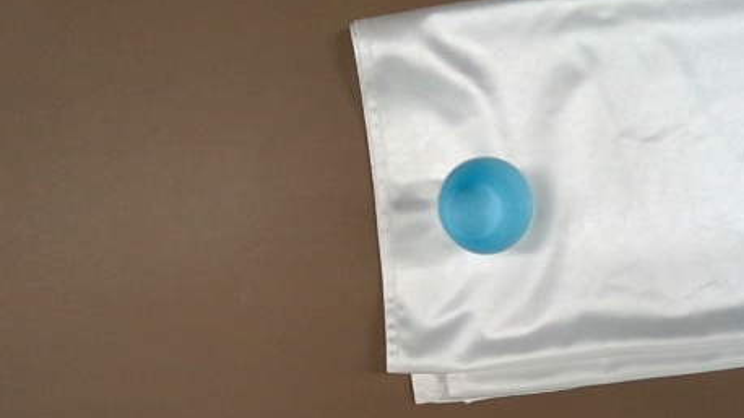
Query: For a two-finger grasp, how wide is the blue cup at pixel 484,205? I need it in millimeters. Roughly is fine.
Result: Best guess: 72mm.
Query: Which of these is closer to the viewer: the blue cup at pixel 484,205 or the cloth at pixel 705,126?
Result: Closer: the blue cup
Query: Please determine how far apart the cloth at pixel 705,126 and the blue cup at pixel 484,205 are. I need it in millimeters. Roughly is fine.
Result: Just about 238mm.
